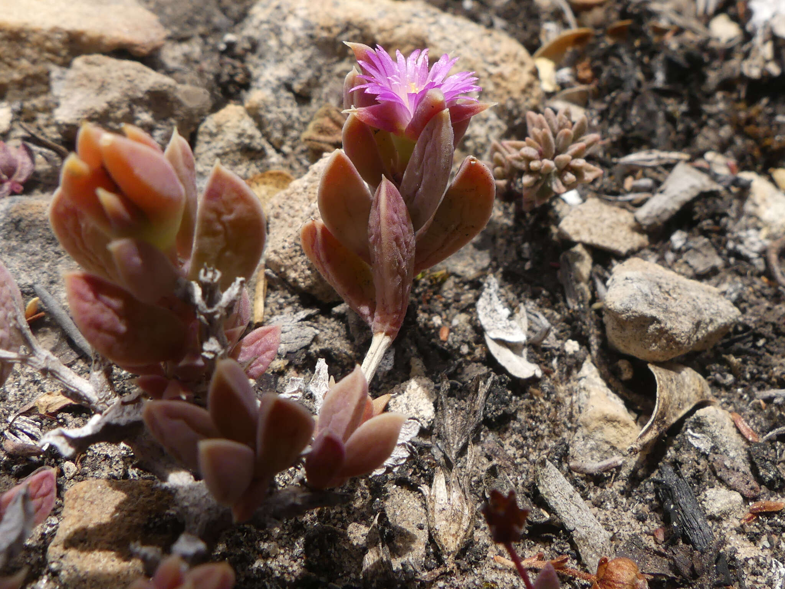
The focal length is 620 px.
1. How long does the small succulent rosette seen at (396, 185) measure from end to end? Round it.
about 0.06 m
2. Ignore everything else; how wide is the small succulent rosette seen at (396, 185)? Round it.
about 0.03 m
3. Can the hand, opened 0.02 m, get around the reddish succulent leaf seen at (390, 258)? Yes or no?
yes
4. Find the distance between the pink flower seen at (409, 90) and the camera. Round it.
about 0.11 m
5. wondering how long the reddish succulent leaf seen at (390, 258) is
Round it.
about 0.03 m
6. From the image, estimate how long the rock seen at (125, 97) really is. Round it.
about 0.04 m
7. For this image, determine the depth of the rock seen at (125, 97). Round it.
about 0.15 m
